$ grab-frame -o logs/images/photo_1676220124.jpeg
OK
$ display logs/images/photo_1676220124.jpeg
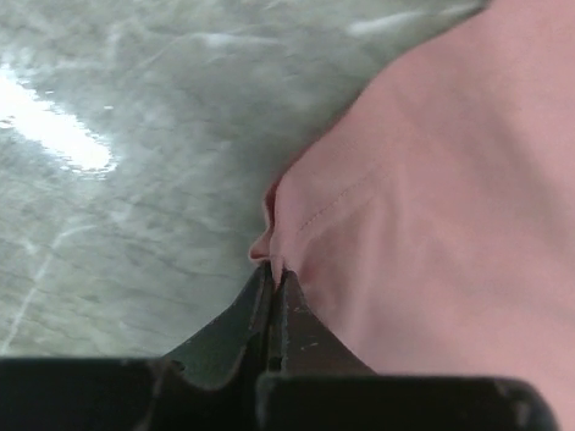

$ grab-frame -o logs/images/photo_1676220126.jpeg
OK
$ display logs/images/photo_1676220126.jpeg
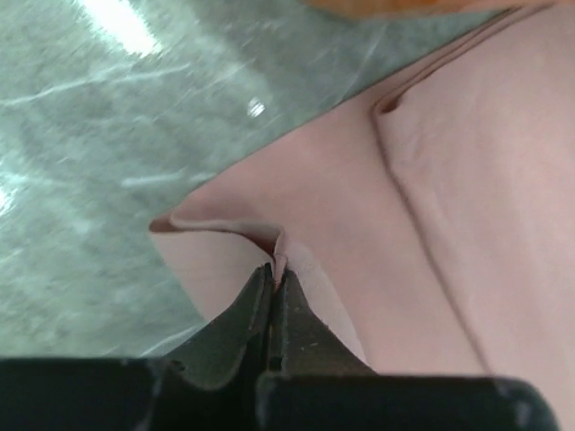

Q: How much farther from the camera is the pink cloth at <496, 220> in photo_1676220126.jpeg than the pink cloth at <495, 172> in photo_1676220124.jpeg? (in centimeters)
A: 10.4 cm
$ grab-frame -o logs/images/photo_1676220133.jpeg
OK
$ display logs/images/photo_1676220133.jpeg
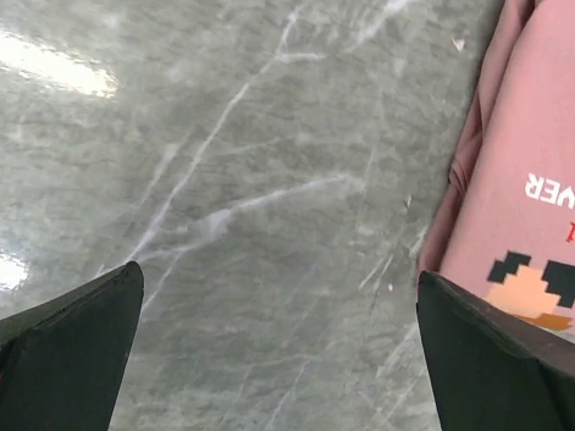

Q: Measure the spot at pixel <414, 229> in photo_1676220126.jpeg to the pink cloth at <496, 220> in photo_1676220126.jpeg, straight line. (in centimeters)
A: 5.3 cm
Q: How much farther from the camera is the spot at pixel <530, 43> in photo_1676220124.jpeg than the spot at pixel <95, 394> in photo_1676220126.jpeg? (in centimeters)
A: 12.1 cm
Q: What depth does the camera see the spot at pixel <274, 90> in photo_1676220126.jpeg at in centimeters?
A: 21.7 cm
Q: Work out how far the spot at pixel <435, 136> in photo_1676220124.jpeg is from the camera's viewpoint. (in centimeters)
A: 16.1 cm
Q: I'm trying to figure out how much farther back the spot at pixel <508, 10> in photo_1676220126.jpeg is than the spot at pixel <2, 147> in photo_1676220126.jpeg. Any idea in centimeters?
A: 4.9 cm
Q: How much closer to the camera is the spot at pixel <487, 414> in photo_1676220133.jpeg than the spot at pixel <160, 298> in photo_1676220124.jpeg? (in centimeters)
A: 7.4 cm
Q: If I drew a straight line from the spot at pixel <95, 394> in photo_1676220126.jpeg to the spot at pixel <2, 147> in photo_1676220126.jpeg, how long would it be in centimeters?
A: 19.2 cm
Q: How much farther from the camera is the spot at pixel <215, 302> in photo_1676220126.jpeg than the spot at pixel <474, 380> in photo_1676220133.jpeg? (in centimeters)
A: 13.2 cm
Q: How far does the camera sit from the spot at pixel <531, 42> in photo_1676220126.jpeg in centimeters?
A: 24.9 cm
